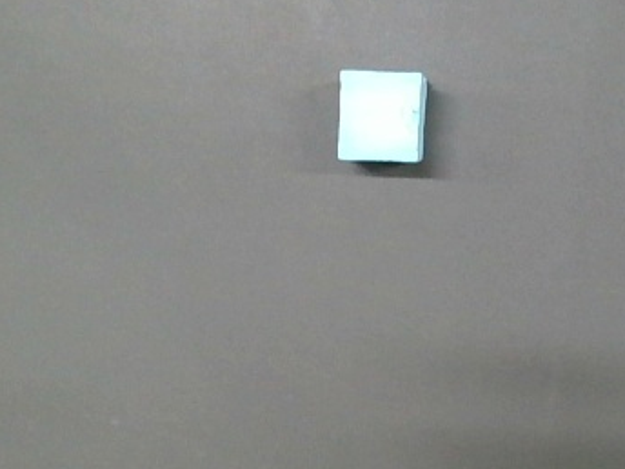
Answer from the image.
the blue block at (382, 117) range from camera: 495 mm
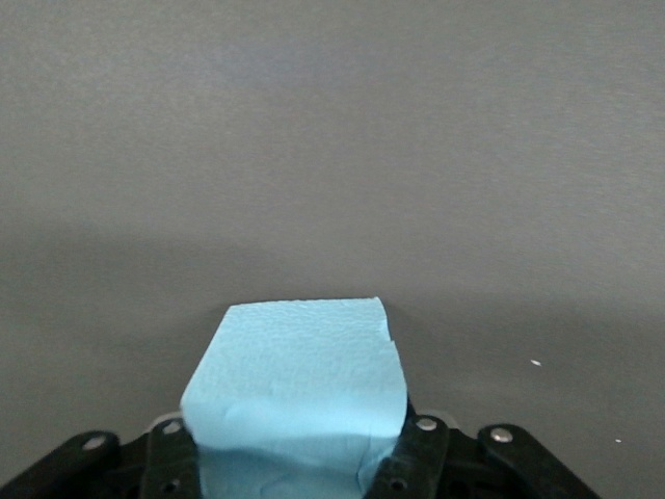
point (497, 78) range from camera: 151 mm
